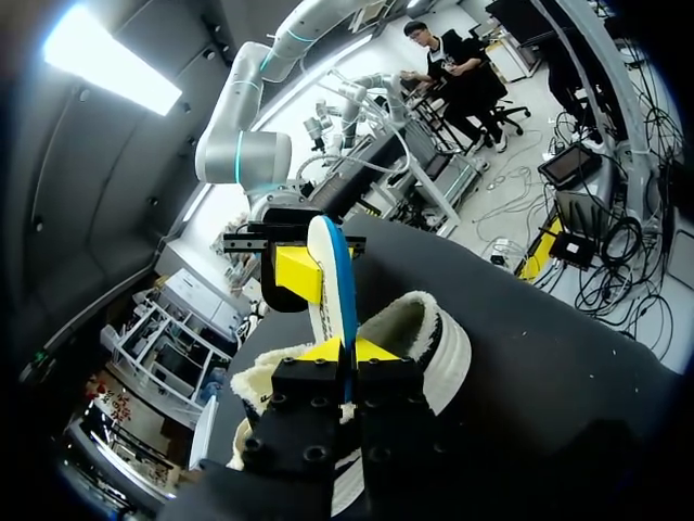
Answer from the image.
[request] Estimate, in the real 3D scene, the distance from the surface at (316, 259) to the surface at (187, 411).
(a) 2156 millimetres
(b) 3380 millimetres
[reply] b
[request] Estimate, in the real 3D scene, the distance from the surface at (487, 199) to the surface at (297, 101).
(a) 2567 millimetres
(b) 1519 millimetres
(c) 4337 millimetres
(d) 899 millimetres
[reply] c
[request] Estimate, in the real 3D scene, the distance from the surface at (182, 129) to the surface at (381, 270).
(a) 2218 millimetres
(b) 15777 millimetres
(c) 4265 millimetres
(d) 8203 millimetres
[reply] c
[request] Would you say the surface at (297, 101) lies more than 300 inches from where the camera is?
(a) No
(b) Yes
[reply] a
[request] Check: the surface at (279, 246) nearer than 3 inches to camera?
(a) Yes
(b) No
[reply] b
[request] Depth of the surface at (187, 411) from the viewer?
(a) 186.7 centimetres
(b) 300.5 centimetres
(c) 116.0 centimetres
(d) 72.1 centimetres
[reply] a
